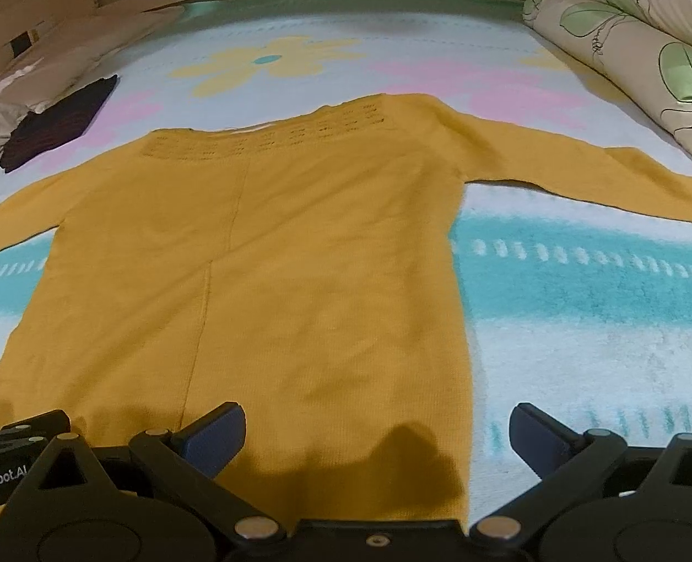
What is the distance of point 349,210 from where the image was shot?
0.31m

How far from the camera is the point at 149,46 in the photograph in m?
0.77

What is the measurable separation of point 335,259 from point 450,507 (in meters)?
0.17

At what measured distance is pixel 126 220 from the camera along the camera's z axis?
334mm

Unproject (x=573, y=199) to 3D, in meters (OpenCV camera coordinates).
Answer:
(0.196, -0.075, 0.310)

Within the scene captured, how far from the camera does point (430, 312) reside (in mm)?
242

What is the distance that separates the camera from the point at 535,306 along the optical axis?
24.0 cm

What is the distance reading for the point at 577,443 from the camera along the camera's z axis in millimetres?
82

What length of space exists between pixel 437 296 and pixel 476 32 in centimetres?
67.4

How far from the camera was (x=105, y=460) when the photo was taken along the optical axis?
76 mm

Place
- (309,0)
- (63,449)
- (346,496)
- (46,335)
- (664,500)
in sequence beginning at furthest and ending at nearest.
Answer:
(309,0) → (46,335) → (346,496) → (63,449) → (664,500)

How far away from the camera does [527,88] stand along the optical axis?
0.47 metres

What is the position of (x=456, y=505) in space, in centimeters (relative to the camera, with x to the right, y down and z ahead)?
(5.2, 10.7, 16.8)

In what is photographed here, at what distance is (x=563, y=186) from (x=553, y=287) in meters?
0.12

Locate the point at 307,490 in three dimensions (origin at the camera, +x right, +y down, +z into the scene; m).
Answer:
(-0.021, 0.102, 0.180)

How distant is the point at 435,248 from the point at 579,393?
5.31 inches

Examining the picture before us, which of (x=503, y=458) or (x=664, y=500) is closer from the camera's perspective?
(x=664, y=500)

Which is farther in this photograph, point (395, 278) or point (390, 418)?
point (395, 278)

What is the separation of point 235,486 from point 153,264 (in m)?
0.18

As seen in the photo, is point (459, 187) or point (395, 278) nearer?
point (395, 278)

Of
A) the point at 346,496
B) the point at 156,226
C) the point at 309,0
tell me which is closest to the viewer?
the point at 346,496

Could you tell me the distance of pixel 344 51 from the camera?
59.3cm

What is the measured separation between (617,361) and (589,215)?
14.4cm
